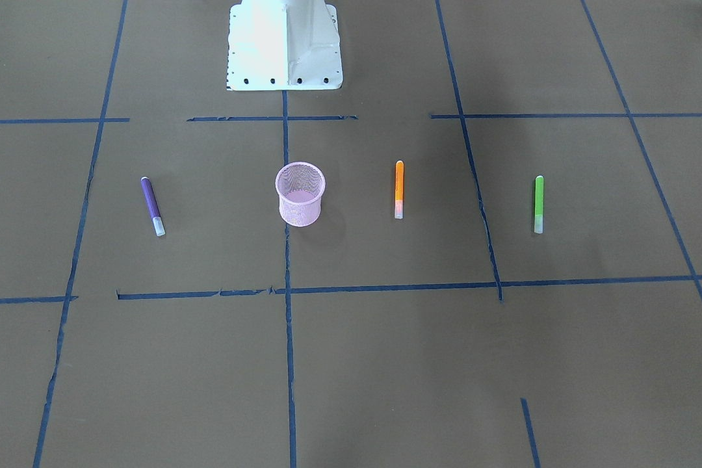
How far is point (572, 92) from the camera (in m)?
1.067
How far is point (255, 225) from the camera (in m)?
0.884
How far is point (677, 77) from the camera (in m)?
1.109
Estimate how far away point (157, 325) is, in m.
0.802
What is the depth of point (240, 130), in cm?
97.6
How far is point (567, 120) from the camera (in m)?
1.028
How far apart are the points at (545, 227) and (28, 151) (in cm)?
107.5
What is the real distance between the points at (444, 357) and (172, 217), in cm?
57.9
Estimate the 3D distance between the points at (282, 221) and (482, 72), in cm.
61.9
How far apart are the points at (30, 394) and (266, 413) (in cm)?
39.4
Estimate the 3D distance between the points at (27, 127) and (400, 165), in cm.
80.2
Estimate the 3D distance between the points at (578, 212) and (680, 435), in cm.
43.0
